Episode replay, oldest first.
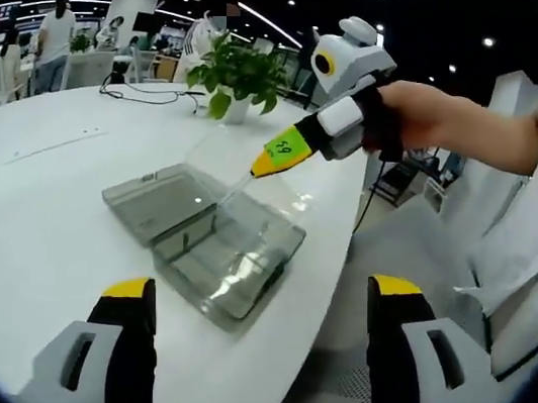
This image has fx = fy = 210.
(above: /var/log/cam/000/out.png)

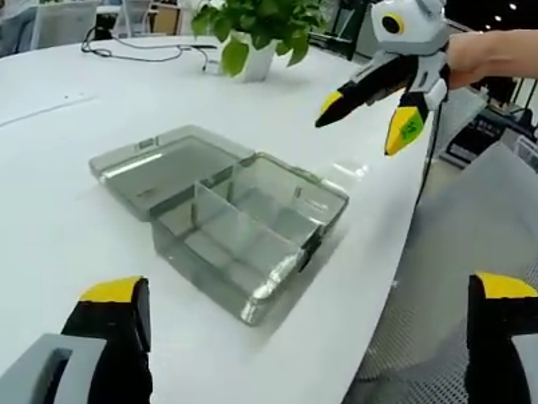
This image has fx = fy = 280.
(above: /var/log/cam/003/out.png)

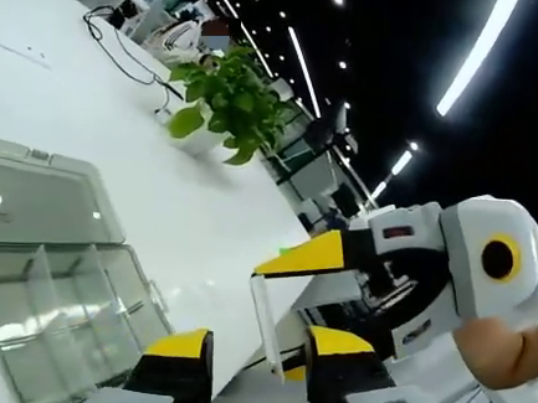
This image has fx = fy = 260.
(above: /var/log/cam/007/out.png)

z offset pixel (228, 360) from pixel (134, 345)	4.4 in.
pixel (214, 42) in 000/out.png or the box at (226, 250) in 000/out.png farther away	Pixel (214, 42) in 000/out.png.
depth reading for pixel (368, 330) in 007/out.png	4.9 in.
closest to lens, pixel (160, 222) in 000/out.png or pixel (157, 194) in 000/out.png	Pixel (160, 222) in 000/out.png.
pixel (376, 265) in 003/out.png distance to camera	10.8 in.
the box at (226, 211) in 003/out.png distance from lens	9.1 in.
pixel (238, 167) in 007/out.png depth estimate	44.3 in.
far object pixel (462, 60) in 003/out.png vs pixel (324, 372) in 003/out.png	Pixel (462, 60) in 003/out.png.
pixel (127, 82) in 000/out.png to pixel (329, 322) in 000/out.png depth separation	62.6 in.
